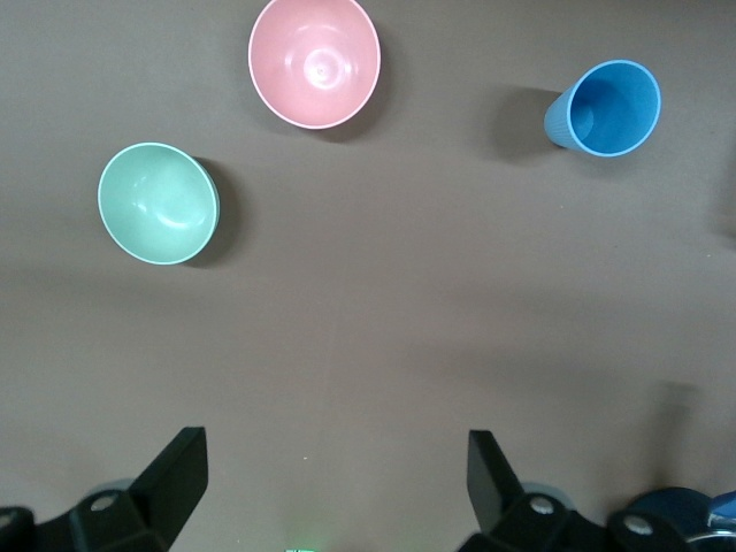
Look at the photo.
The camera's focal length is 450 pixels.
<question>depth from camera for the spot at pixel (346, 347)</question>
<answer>22.8 in.</answer>
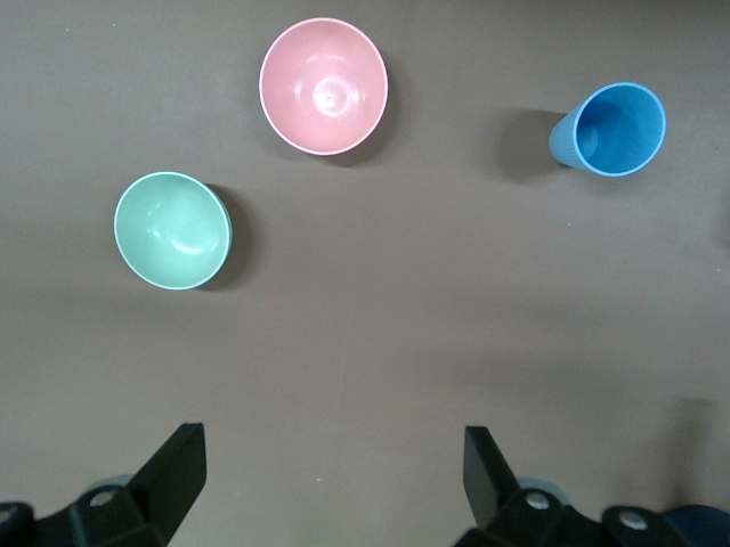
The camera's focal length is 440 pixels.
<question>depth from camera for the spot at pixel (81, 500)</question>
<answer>4.1 in.</answer>
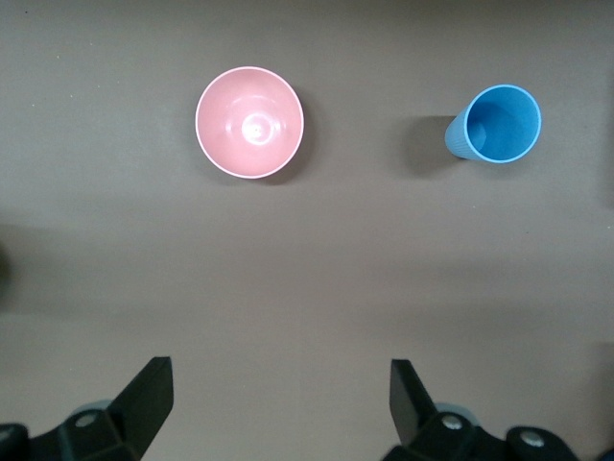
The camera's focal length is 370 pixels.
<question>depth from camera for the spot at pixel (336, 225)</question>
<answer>20.6 in.</answer>
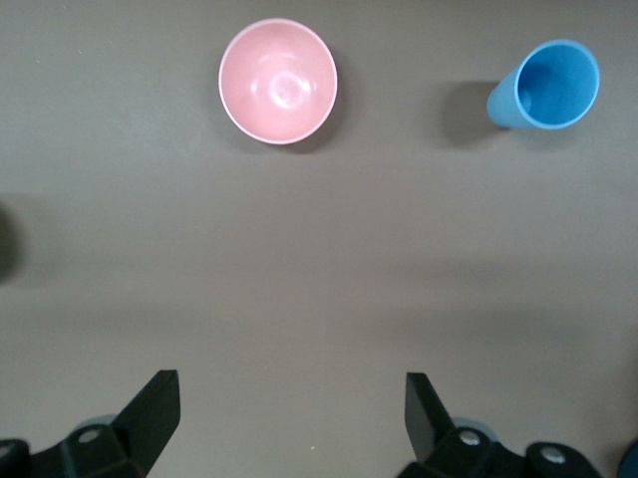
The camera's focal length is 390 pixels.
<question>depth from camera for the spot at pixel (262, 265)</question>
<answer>20.8 in.</answer>
